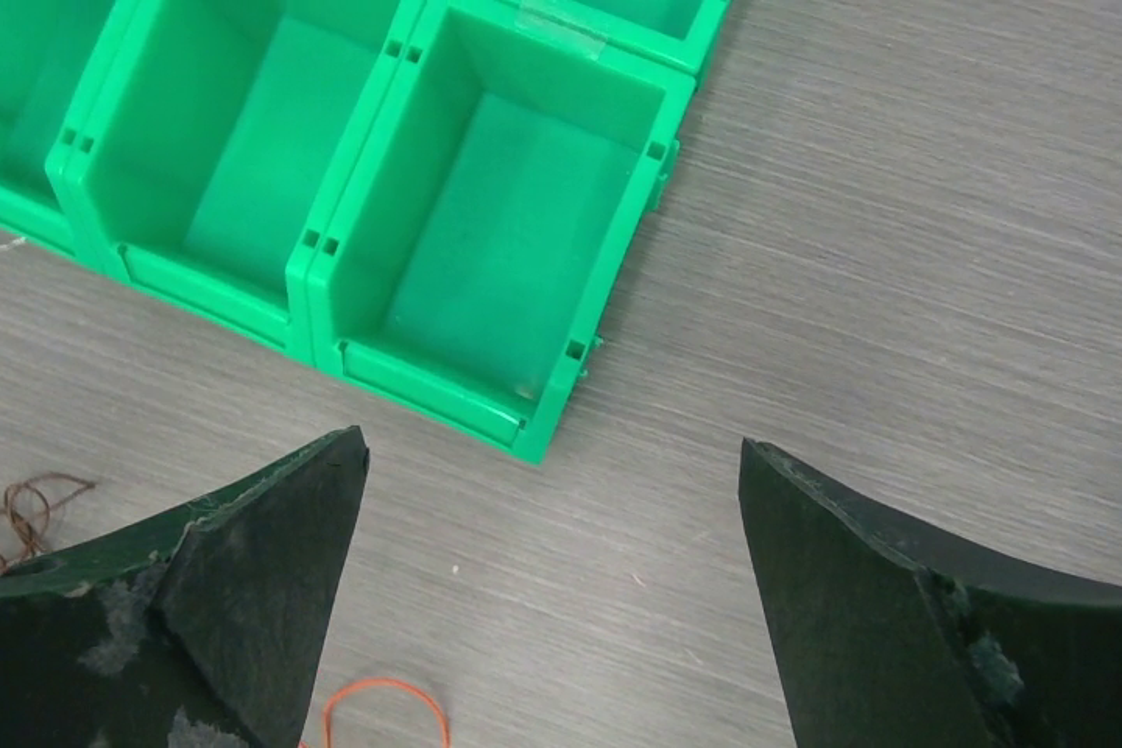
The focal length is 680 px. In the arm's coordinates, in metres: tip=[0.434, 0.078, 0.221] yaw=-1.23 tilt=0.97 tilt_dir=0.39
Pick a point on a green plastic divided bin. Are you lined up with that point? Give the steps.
Green plastic divided bin: pixel (518, 155)
Where the gripper would land if lowered vertically: (583, 443)
Error right in the image ≈ -0.036 m
Error up in the image ≈ 0.154 m
Image right, in the arm's axes = (cos(yaw), sin(yaw)) = (cos(-1.23), sin(-1.23)) = (0.334, -0.942)
Image up, in the arm's axes = (-sin(yaw), cos(yaw)) = (0.942, 0.334)
Move = error right × image right + error up × image up = -0.036 × (0.334, -0.942) + 0.154 × (0.942, 0.334) = (0.133, 0.085) m
Target = tip + move = (0.434, 0.078) + (0.133, 0.085) = (0.567, 0.163) m
Length of the move = √(0.133² + 0.085²) = 0.158 m
Lined up (within 0.02 m)? 0.158 ≥ 0.02, so no
